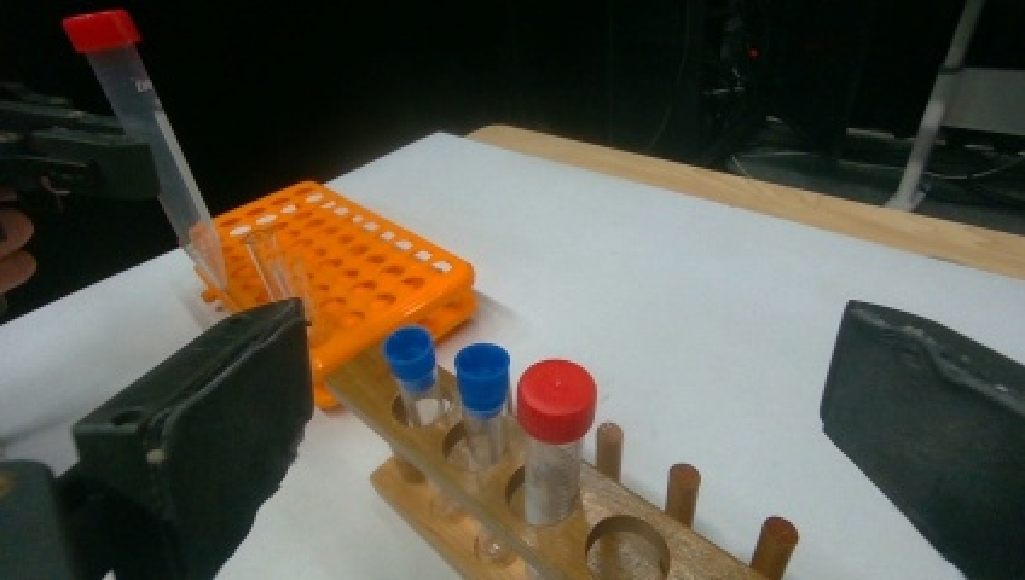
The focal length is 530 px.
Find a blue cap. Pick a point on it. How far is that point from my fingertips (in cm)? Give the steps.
Where the fingertips would meet: at (553, 320), depth ≈ 11.2 cm
Blue cap: at (482, 358), depth ≈ 15.8 cm
Ahead = object depth − fingertip depth = 15.8 − 11.2 = 4.6 cm
Right of the fingertips ≈ -1.8 cm
Down from the fingertips ≈ 1.4 cm
Total distance = √(ahead² + right² + down²) = √(4.6² + (-1.8)² + 1.4²) = 5.1 cm
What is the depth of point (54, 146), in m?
0.200
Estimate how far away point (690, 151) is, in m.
1.639
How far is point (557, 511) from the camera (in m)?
0.152
